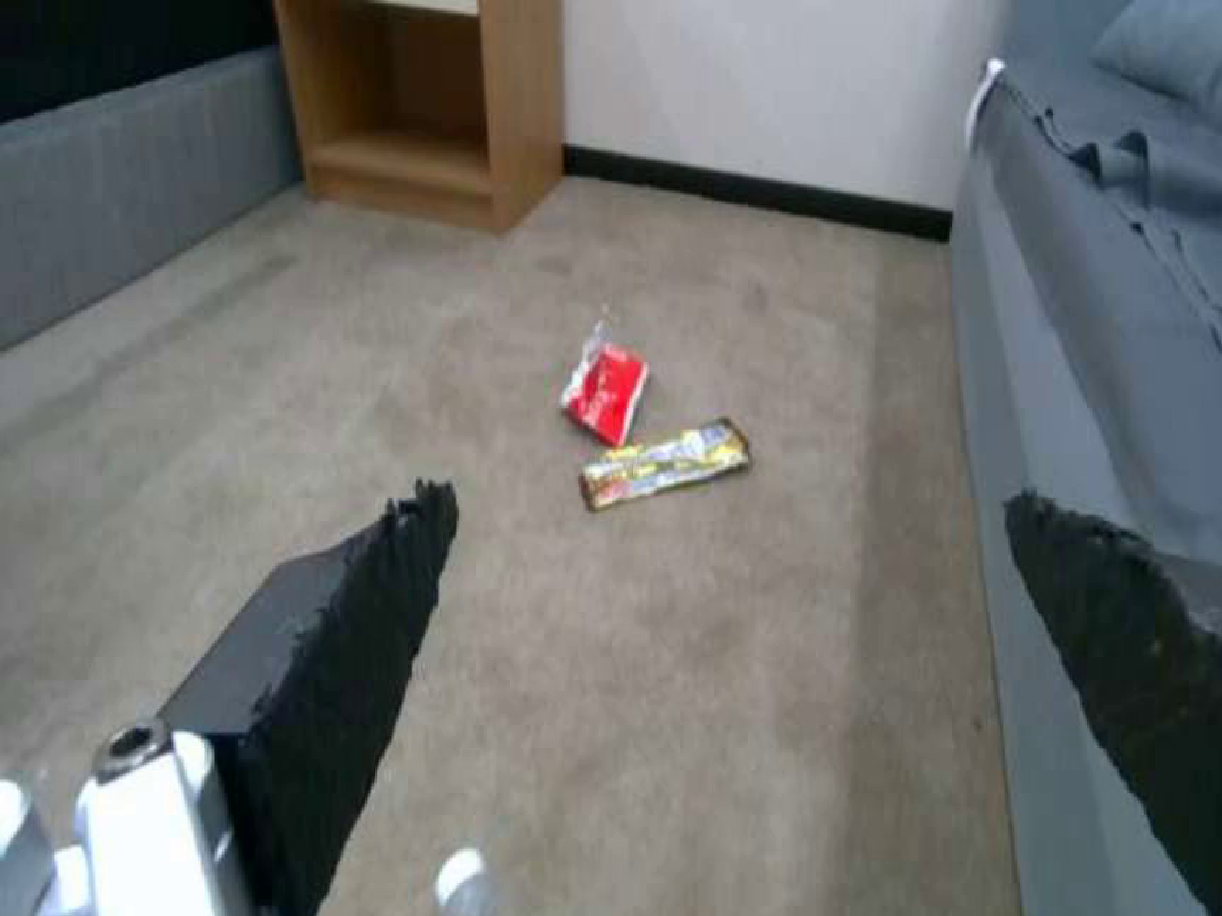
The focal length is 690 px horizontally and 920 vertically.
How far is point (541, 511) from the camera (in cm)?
77.5
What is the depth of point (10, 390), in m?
0.847
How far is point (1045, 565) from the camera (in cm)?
11.6
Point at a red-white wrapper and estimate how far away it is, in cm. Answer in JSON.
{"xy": [606, 397], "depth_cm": 89.6}
